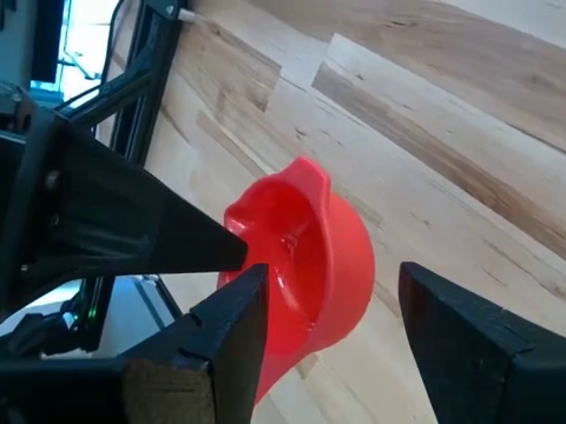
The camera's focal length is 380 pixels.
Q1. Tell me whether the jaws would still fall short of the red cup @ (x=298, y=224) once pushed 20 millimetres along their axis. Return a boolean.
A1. true

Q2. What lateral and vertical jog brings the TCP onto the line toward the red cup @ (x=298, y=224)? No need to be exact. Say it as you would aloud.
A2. eleven millimetres left, two millimetres up

